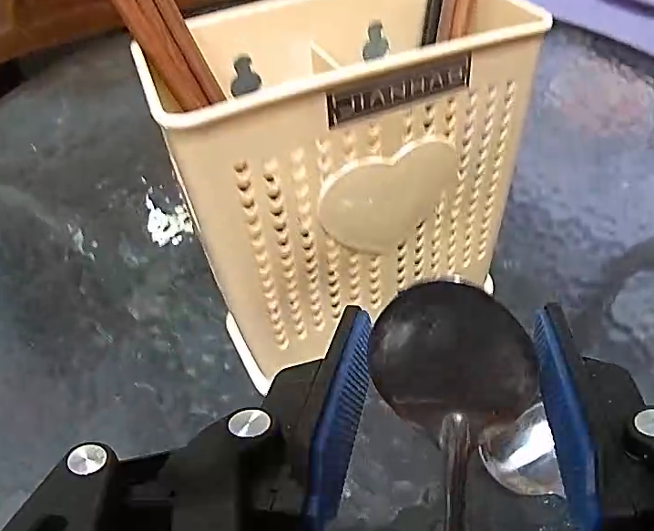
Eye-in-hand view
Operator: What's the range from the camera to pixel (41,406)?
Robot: 26.5 cm
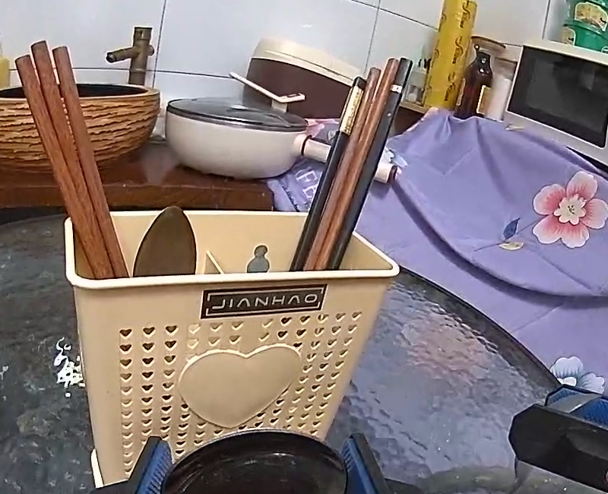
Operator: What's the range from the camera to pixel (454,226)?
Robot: 87.2 cm
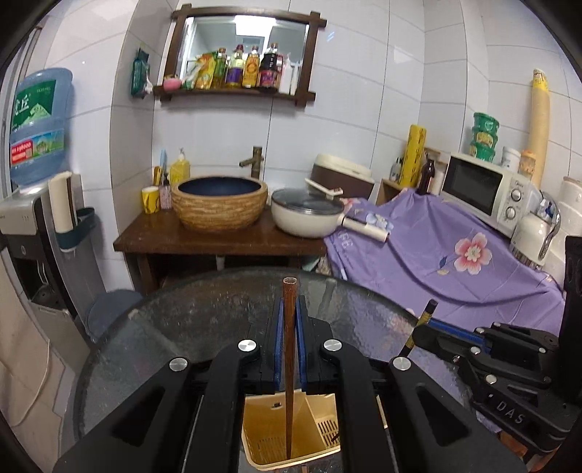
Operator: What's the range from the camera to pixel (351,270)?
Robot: 78.8 cm
